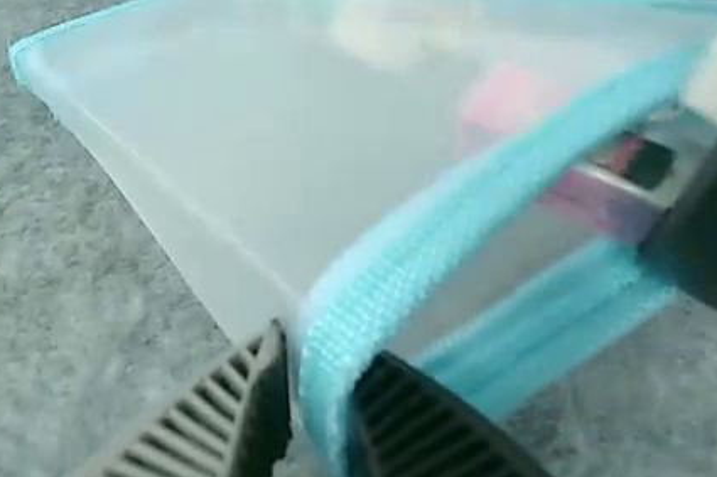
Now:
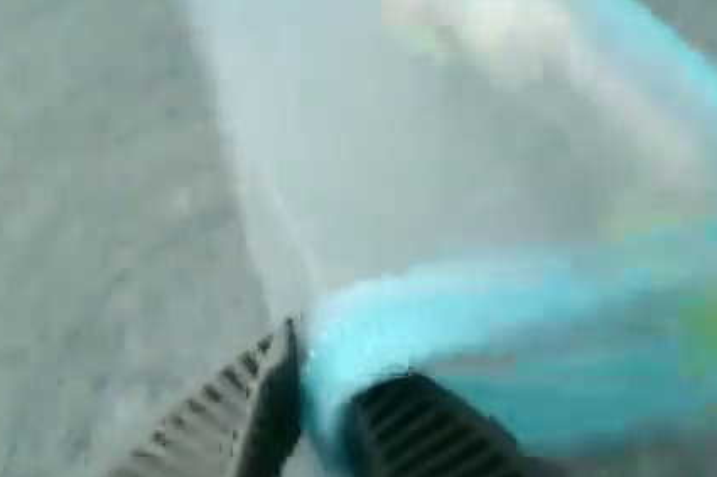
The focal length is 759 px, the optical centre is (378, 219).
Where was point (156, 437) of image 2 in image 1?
on the gripper
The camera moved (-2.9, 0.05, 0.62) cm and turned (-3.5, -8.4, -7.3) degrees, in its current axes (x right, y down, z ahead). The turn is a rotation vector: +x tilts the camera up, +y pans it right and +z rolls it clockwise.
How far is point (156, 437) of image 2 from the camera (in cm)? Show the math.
Match in image 1: it moves with the camera, so can't triangulate
Depth by eye ≈ 9.9 cm
